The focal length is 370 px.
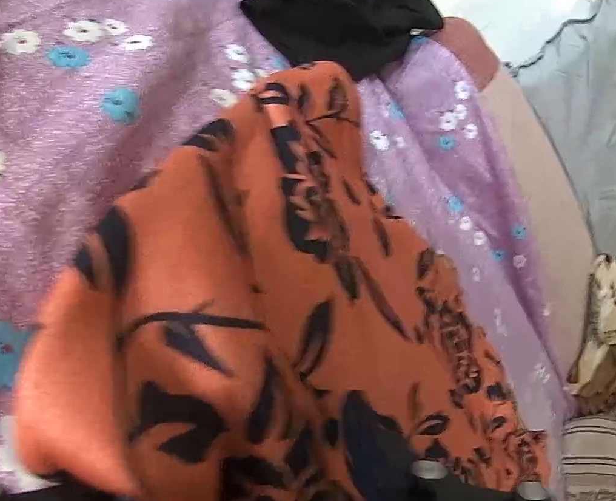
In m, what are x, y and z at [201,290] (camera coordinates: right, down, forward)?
(-0.025, 0.009, 0.083)

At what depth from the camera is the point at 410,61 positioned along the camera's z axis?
0.460 metres

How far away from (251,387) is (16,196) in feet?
0.333

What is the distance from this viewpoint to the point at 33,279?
0.092 meters

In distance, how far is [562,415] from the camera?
635mm

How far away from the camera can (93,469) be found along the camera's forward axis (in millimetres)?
53

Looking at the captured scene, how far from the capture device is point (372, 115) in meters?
0.373

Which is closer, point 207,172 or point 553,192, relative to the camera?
point 207,172

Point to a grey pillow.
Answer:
(612, 129)

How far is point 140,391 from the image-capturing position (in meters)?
0.068

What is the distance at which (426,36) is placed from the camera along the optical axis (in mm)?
463

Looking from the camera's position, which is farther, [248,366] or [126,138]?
[126,138]

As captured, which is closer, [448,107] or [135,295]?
[135,295]

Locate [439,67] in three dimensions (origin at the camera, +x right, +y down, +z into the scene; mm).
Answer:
(187, -256, 451)

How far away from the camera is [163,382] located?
0.071 metres

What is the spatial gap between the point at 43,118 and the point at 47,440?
0.419 ft

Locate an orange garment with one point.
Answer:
[261, 311]

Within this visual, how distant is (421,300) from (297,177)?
0.125 m

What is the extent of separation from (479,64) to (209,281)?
21.83 inches
